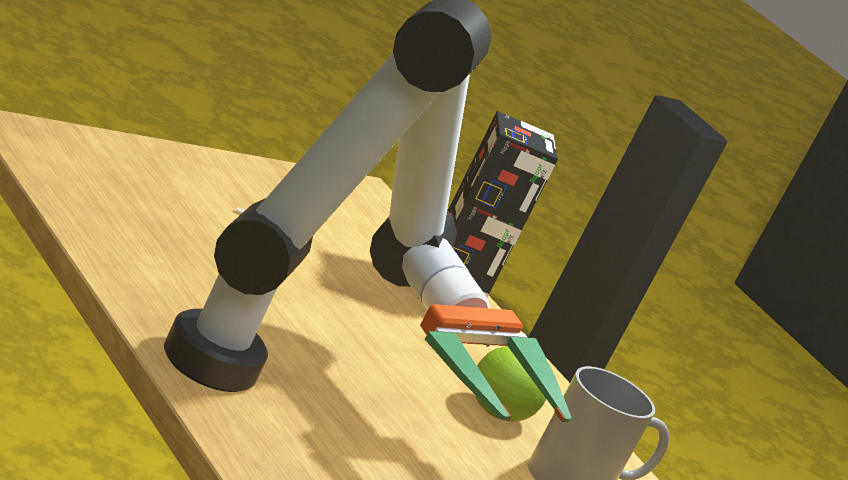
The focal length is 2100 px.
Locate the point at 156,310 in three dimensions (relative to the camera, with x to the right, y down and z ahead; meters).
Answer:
(-0.251, 0.066, 1.965)

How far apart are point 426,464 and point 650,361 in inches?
94.74

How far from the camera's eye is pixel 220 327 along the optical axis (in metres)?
1.870

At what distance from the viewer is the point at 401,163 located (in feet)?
6.231

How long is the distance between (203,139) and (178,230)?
7.112 ft

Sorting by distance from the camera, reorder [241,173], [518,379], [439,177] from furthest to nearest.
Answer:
1. [241,173]
2. [518,379]
3. [439,177]

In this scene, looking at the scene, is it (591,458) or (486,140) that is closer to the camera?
(591,458)

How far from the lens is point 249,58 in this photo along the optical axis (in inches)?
191.79

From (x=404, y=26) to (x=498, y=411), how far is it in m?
0.350

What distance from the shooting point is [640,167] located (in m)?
3.405

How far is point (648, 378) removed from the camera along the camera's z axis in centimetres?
420.3

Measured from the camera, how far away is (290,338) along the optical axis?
2037 mm

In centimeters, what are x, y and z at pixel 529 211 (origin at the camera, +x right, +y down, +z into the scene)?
(11.2, -3.0, 222.1)

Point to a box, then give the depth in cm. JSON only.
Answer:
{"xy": [500, 195], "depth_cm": 221.4}

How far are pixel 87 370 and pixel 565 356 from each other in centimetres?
79.6

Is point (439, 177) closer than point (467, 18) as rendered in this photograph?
No

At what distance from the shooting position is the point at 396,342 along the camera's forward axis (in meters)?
2.137

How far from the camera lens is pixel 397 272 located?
6.553 feet
